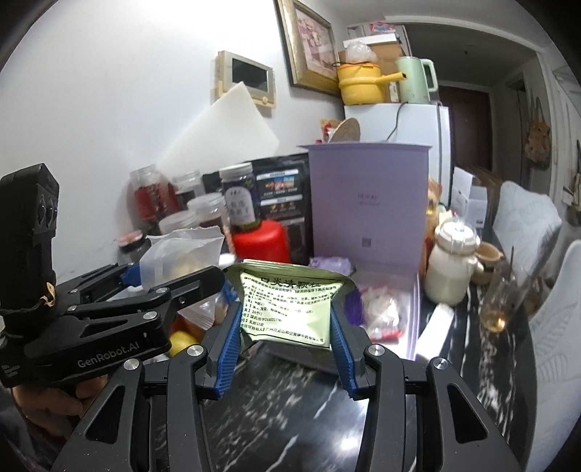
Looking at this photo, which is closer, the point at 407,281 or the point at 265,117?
the point at 407,281

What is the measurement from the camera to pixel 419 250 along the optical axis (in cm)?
36.6

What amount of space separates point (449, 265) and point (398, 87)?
3.456 feet

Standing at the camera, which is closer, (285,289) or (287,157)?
(285,289)

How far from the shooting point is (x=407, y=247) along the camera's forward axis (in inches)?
14.76

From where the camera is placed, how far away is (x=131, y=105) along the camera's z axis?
0.308m

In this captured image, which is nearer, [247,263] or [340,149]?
[247,263]

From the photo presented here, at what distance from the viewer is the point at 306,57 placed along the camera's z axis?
65.4cm

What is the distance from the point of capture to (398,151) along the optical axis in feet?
1.039

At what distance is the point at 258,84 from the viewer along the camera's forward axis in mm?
537

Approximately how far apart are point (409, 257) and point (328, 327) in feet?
1.149

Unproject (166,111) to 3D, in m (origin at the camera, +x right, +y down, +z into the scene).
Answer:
(-0.264, -0.301, 0.375)

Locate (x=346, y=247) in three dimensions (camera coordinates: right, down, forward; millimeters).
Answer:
(121, 0, 437)

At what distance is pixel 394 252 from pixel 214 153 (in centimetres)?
45.4

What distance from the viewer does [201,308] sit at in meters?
0.152

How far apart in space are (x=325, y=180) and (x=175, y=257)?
32.0 cm

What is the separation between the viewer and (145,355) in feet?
0.256
